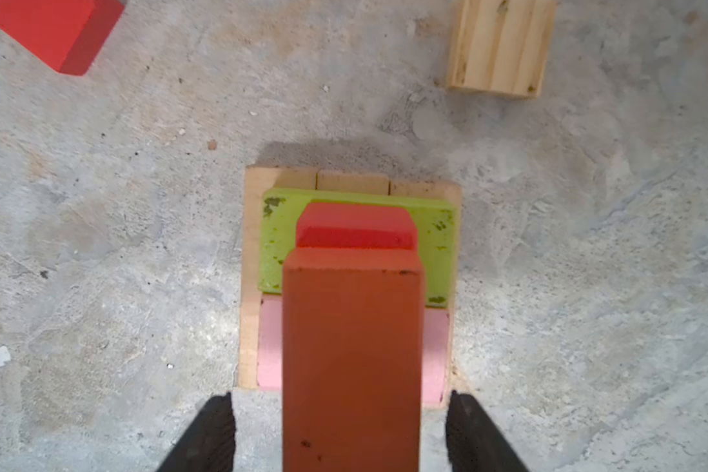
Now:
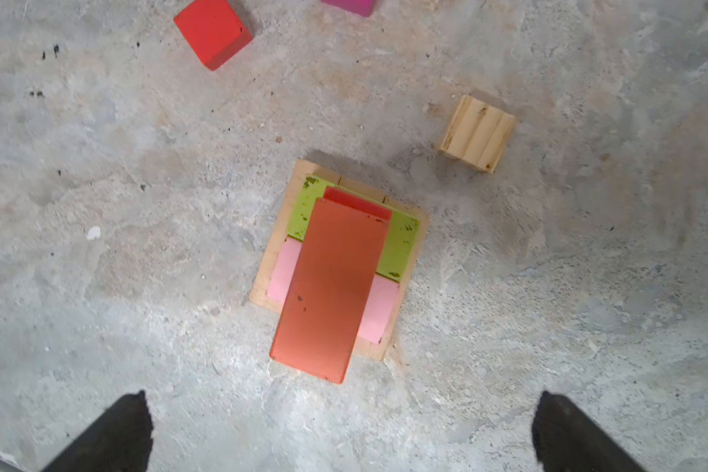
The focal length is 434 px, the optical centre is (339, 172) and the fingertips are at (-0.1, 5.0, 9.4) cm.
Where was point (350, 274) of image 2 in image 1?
[378, 367]
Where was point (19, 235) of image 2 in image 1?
out of view
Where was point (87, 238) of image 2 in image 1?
out of view
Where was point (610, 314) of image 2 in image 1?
out of view
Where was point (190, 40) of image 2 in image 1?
[24, 40]
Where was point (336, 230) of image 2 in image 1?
[337, 310]
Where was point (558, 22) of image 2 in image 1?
out of view
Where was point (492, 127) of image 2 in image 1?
[522, 28]
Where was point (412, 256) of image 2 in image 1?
[454, 261]
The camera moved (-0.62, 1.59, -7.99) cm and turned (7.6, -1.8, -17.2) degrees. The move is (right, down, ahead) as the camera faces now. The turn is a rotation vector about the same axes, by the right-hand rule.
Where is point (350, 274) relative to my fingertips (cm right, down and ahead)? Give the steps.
In image 1: (378, 367)
Lens distortion: small
With the camera's turn undone = (378, 367) rotated by (-7.6, 1.8, 17.2) degrees = (322, 446)
Disparity in y = 446 - 274 = 172 px
Pixels from centre = 446 - 172 = 274 px
Depth = (focal length * move down - pixels from centre * move ahead) / disparity = (434 * 1.59 - 274 * (-7.99)) / 172 = (690.06 - (-2189.26)) / 172 = 2879.32 / 172 = 16.7 cm
Right of the camera ~ 0.4 cm
Down from the camera ~ 3.7 cm
Offset = (right, down, depth) - fingertips = (0.4, 3.7, 16.7) - (-0.1, 5.0, 9.4) = (0.5, -1.3, 7.3) cm
If I closed now, would that point be between the fingertips? no
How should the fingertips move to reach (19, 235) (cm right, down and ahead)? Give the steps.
In image 1: out of view, so can't triangulate
Depth by eye ~ 25.2 cm
Right of the camera ~ -18.6 cm
Down from the camera ~ 3.3 cm
Offset = (right, down, depth) - fingertips = (-18.6, 3.3, 25.2) - (-0.1, 5.0, 9.4) = (-18.5, -1.7, 15.8) cm
If I closed now, would that point be between the fingertips? no
